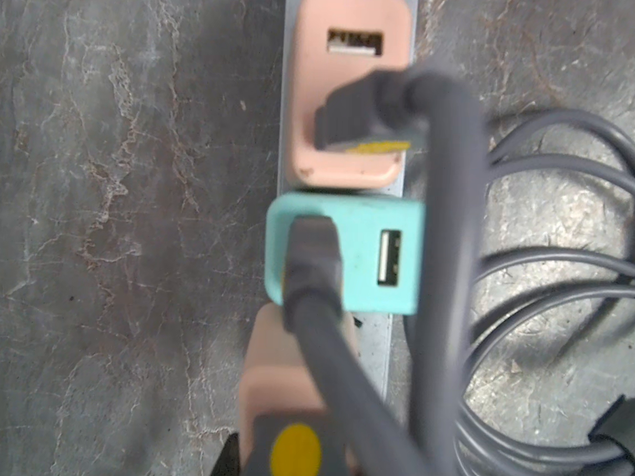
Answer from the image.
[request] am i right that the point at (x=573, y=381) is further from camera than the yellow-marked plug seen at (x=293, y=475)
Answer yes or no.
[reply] yes
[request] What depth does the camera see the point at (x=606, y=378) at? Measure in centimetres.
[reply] The depth is 16.8 centimetres.
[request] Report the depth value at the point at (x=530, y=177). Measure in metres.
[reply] Estimated at 0.159 metres.
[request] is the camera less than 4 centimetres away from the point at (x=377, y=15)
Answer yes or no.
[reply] no
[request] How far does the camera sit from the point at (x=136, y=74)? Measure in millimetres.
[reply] The camera is 153 millimetres from the point at (x=136, y=74).
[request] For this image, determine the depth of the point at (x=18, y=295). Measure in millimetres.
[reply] Looks like 162 millimetres.
